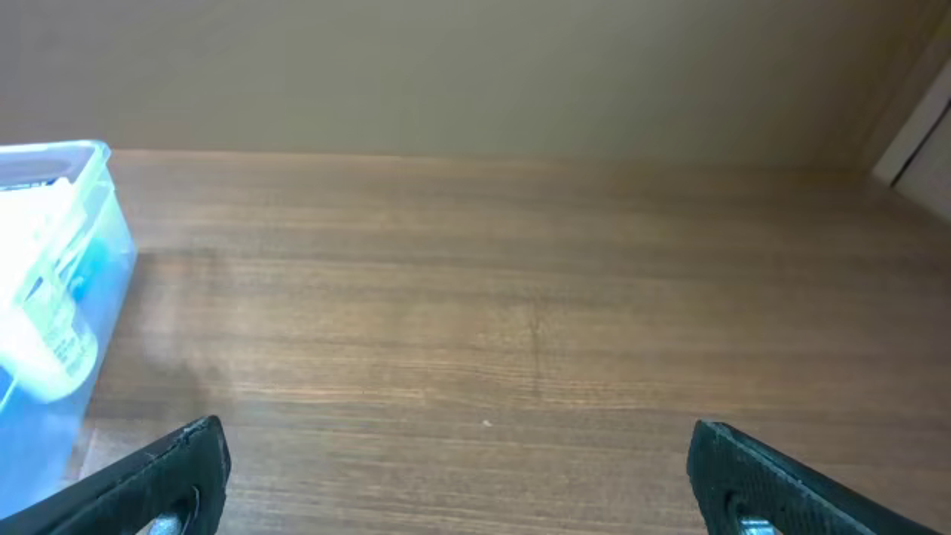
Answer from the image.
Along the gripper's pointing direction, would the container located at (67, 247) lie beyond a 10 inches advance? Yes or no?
No
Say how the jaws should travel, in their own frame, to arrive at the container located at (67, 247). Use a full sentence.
The gripper should go 9.0 inches left, 1.2 inches down and 6.9 inches forward.
